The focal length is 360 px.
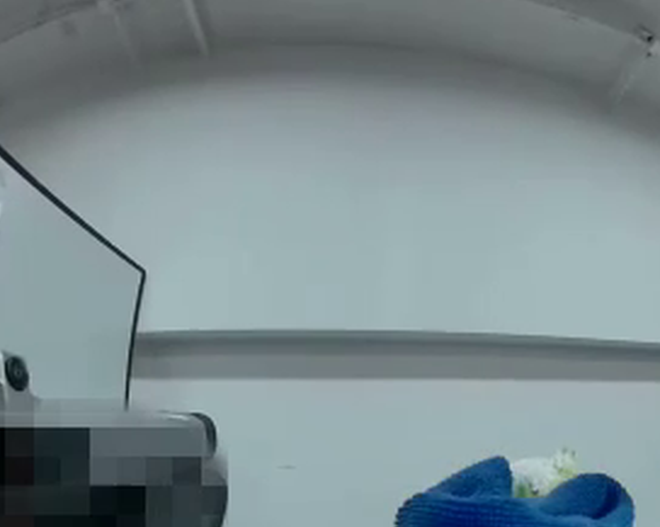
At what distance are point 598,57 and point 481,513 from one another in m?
2.559

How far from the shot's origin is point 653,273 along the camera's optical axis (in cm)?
136.0

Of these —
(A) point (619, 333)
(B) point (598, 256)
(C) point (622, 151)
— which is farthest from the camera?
(C) point (622, 151)

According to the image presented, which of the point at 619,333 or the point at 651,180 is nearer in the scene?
the point at 619,333

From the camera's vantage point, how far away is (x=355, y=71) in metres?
2.023

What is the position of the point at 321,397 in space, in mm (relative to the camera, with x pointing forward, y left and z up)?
(1483, 57, -529)

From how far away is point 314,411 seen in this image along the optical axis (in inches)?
57.63

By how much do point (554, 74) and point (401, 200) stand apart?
1.361m

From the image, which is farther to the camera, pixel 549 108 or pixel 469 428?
pixel 549 108

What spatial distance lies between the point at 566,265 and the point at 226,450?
1679 mm

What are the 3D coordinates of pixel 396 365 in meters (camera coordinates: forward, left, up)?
(1.485, -0.260, -0.414)

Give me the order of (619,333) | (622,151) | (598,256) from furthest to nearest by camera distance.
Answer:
1. (622,151)
2. (598,256)
3. (619,333)

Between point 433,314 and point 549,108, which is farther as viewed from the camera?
point 549,108

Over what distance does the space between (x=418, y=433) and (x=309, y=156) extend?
130.1cm

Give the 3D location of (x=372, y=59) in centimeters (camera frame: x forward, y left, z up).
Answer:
(206.4, -15.5, 111.9)

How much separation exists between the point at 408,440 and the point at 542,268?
95.7 centimetres

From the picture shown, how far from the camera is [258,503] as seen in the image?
1.339m

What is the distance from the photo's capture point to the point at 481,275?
1.454 m

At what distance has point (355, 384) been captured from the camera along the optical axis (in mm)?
1480

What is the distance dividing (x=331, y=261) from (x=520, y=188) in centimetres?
93.8

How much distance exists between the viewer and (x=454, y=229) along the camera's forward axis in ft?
5.107

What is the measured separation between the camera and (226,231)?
1.675 meters

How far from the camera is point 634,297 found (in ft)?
4.334
